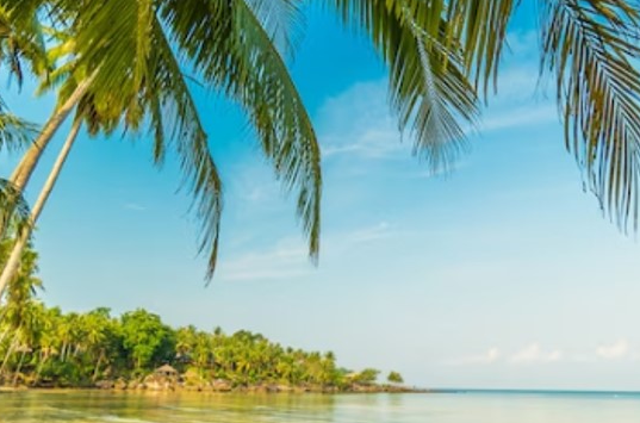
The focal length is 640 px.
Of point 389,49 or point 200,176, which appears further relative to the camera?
point 200,176

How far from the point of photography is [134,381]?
6758 centimetres

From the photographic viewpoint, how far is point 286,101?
4.95 m

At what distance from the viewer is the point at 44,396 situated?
144ft

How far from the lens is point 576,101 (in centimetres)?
265

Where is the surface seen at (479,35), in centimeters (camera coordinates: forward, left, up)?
(270, -68, 75)

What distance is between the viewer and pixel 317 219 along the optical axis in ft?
17.0

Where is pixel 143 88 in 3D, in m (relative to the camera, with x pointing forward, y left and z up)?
(4.99, 1.37, 0.96)

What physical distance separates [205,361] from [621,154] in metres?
76.8

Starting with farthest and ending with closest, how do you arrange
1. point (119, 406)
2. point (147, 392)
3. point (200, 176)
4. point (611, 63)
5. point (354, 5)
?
point (147, 392)
point (119, 406)
point (200, 176)
point (354, 5)
point (611, 63)

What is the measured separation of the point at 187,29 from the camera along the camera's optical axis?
4756 millimetres

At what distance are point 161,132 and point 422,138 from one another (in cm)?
297

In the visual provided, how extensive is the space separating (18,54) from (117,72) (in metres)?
9.95

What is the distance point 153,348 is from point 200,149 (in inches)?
2688

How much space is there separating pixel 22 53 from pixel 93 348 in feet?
196

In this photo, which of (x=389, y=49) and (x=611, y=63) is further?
(x=389, y=49)

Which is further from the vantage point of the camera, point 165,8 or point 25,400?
point 25,400

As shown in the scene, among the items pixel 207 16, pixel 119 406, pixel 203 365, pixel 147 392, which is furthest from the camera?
pixel 203 365

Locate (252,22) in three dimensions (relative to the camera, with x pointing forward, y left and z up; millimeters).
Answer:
(4907, 519, 1459)

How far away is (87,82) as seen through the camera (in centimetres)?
324

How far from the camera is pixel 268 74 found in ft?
16.1

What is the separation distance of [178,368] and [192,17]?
2990 inches

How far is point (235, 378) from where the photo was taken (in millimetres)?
74373
